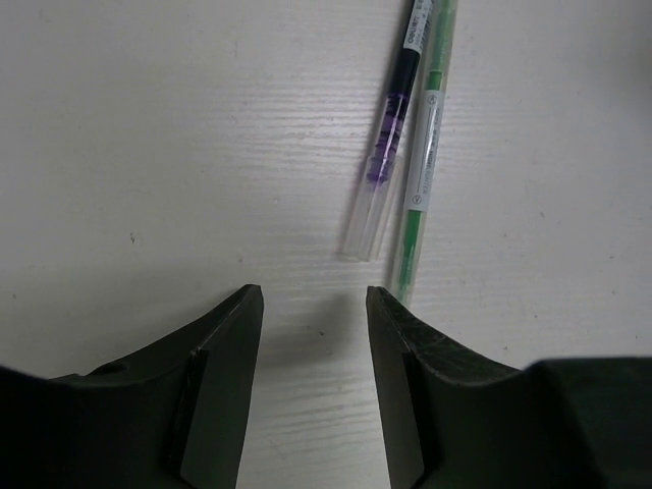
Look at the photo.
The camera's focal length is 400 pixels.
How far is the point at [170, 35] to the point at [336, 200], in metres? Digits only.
0.08
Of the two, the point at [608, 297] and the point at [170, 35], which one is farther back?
point at [608, 297]
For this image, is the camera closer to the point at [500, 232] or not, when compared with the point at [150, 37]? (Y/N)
N.
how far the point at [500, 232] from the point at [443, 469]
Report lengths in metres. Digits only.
0.14
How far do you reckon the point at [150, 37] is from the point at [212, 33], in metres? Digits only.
0.02
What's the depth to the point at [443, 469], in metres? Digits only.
0.06
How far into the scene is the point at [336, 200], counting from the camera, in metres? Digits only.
0.16
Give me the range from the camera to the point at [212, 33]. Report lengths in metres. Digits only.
0.14
